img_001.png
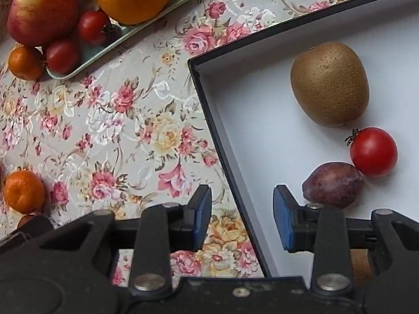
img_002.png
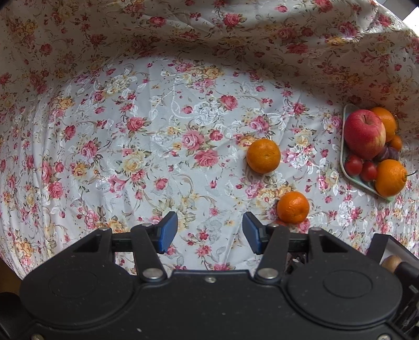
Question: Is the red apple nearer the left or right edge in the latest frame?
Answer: Right.

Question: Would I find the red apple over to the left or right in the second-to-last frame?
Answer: Left.

